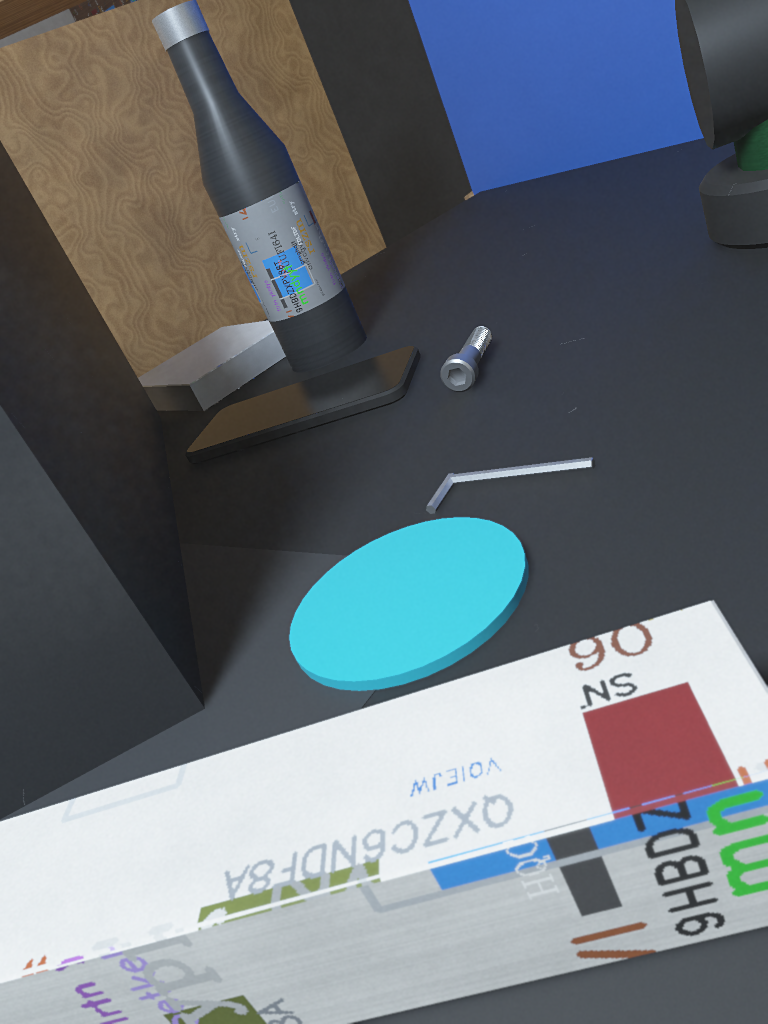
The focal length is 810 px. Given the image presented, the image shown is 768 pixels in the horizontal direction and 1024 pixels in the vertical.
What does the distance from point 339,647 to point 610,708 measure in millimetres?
126

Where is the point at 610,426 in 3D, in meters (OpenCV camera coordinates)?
(0.092, -0.035, 0.326)

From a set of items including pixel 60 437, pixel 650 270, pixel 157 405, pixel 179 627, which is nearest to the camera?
pixel 60 437

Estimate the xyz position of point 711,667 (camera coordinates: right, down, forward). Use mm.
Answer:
(60, 29, 148)

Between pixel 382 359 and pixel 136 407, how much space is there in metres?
0.16

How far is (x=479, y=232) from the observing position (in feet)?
2.44

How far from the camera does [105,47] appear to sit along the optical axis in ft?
2.92

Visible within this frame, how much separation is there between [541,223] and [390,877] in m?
0.63

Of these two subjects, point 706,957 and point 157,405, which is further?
point 157,405

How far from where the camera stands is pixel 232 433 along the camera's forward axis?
491mm

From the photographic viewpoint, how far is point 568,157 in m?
0.82

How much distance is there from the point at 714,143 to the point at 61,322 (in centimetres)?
34.5

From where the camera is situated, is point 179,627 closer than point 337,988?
No

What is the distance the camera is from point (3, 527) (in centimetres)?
23.0

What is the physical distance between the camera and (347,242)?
1109 millimetres

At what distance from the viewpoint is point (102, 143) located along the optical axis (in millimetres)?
902

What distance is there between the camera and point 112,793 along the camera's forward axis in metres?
0.19
